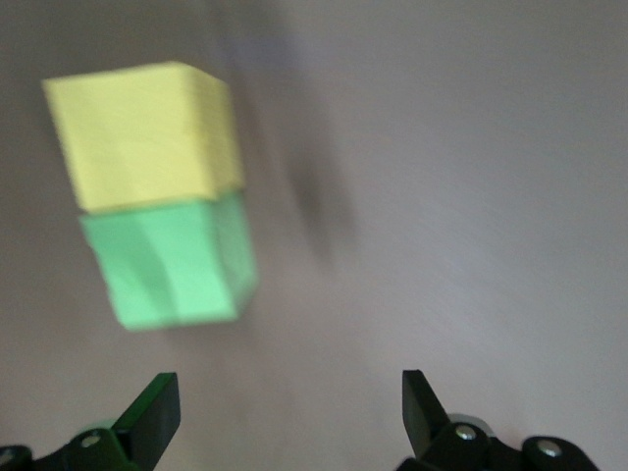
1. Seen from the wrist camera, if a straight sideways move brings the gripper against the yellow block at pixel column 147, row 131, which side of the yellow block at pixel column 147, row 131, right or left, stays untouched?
left
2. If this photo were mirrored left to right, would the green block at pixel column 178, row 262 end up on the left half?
no
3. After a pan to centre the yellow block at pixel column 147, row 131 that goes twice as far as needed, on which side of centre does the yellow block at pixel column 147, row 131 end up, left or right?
right
